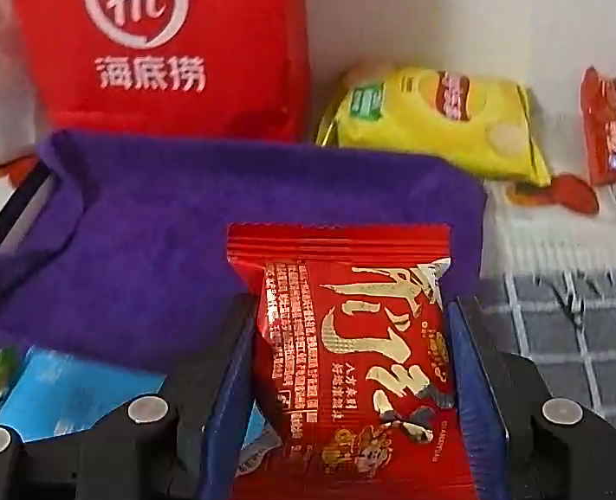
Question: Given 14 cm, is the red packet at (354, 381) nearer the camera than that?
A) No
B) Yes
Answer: B

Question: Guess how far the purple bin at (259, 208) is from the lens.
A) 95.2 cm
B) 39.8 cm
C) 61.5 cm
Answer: B

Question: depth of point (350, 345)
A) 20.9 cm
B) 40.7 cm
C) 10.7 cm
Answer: C

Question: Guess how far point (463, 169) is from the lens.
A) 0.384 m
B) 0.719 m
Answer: A

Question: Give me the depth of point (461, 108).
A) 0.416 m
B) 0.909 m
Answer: A

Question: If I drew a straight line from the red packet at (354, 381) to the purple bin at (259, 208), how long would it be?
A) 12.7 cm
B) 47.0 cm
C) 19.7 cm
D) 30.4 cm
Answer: D

